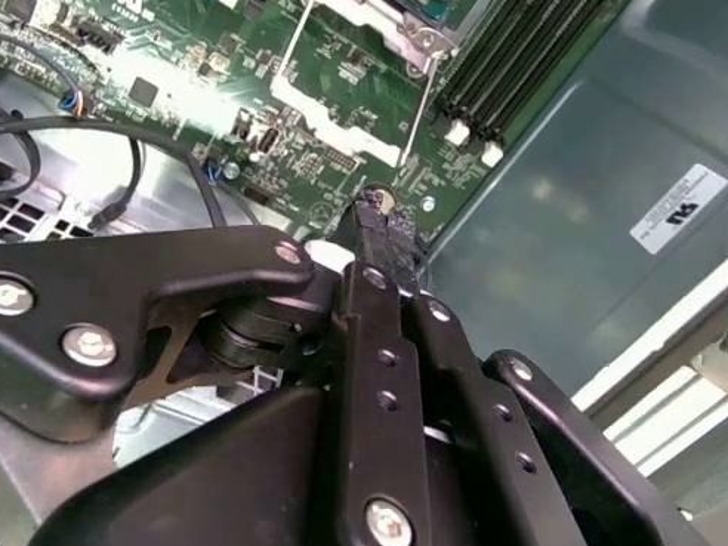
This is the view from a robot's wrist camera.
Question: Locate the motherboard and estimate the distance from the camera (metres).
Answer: column 150, row 18, 0.245 m

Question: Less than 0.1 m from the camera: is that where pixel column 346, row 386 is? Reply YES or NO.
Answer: YES

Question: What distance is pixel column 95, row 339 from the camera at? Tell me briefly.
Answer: About 0.071 m.

